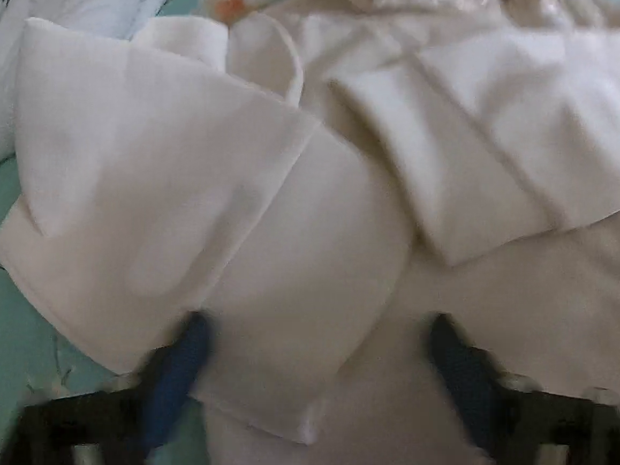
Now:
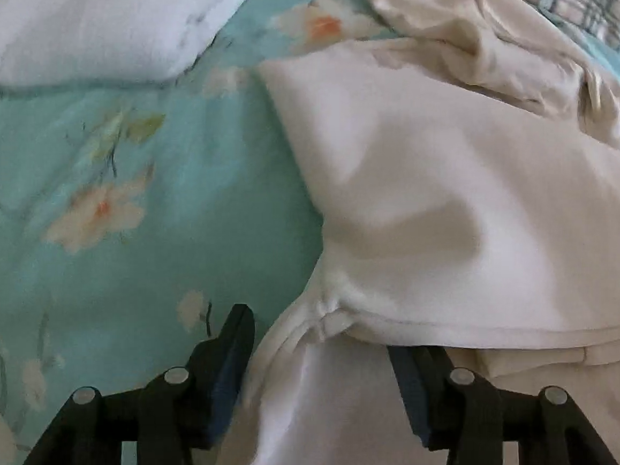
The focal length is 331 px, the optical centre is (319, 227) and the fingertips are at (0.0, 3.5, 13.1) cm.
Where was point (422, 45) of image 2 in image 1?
out of view
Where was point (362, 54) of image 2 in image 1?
[266, 20]
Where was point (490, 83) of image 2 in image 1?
[392, 2]
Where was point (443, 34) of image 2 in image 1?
out of view
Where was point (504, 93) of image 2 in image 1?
[413, 7]
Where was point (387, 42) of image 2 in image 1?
[287, 1]
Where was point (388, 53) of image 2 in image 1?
[290, 11]
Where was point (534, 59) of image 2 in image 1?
out of view
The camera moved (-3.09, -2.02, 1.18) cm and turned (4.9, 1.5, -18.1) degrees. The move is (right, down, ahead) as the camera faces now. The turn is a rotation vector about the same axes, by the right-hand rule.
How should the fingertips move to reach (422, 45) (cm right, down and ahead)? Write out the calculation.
Same point in image 1: out of view, so can't triangulate
Estimated depth: about 23.4 cm
Right of the camera: about 8.5 cm
Down from the camera: about -14.9 cm
Offset = (right, down, depth) - fingertips = (8.5, -14.9, 23.4) - (0.0, 3.5, 13.1) = (8.5, -18.4, 10.3) cm
Is that point where the fingertips would close? no
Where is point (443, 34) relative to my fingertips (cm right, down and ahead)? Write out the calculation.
Same point in image 1: out of view, so can't triangulate
Estimated depth: about 21.2 cm
Right of the camera: about 9.6 cm
Down from the camera: about -15.0 cm
Offset = (right, down, depth) - fingertips = (9.6, -15.0, 21.2) - (0.0, 3.5, 13.1) = (9.6, -18.5, 8.1) cm
Is that point where the fingertips would close? no
